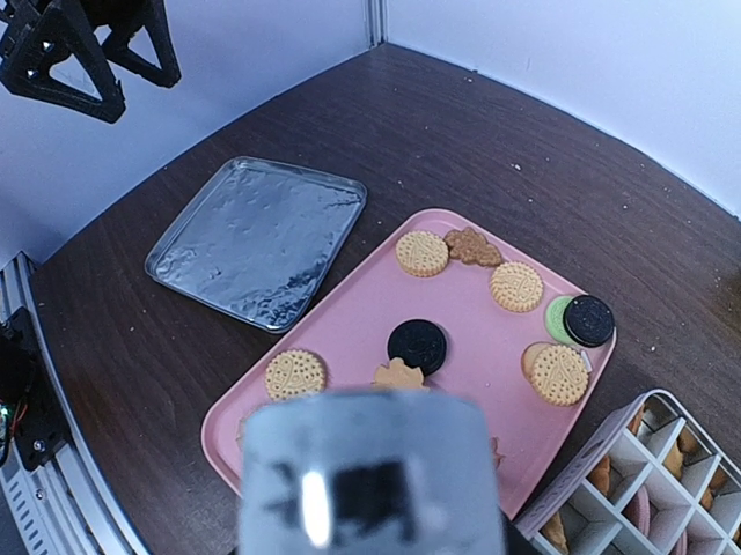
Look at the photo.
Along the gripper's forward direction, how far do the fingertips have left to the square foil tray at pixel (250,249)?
roughly 28.9 cm

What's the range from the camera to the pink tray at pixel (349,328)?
roughly 31.9 cm

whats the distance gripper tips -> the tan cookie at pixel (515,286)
roughly 26.3 cm

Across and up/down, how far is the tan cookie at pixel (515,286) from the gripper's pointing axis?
11.7 cm right and 5.2 cm down

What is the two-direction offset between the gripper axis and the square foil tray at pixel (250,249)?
12.6 cm left and 4.0 cm down

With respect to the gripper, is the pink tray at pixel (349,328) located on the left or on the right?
left

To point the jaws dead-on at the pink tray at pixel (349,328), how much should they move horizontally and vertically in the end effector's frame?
2.5 cm left and 8.2 cm down

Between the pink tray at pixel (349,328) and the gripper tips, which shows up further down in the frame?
the gripper tips

